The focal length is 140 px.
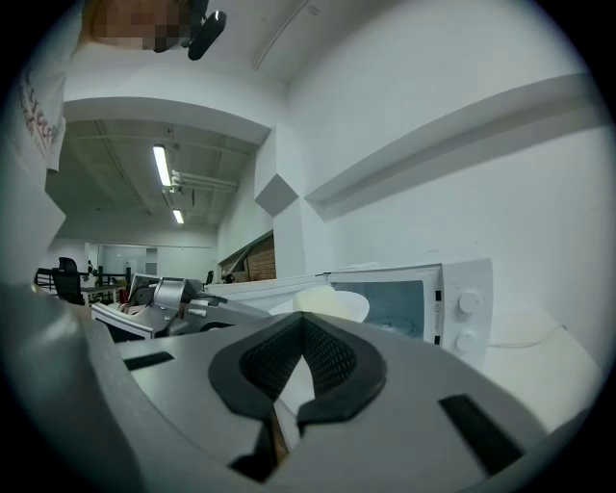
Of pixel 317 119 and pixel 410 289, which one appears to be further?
pixel 317 119

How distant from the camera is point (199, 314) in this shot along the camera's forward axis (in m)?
0.122

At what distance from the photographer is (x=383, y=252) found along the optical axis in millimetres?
657

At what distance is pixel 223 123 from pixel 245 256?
43.63 inches

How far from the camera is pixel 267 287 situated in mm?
367

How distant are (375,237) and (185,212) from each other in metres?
5.549

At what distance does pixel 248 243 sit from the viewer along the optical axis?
1.999 metres

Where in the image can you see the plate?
(353, 304)

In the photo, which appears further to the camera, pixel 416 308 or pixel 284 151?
pixel 284 151

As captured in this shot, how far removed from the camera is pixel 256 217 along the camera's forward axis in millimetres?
1802

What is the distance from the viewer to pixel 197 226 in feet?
14.473

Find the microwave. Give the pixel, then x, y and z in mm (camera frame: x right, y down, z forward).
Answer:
(414, 299), at (413, 221, 458)

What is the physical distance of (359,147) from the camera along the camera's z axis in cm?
59.0

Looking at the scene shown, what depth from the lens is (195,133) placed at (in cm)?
172.8

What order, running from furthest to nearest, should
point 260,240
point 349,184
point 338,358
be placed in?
point 260,240
point 349,184
point 338,358

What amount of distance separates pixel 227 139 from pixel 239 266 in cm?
224.8

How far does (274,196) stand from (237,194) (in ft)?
7.529

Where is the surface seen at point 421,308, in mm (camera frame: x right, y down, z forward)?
(422, 244, 424)

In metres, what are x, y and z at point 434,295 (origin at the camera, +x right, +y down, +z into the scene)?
(0.269, 0.111, 0.236)
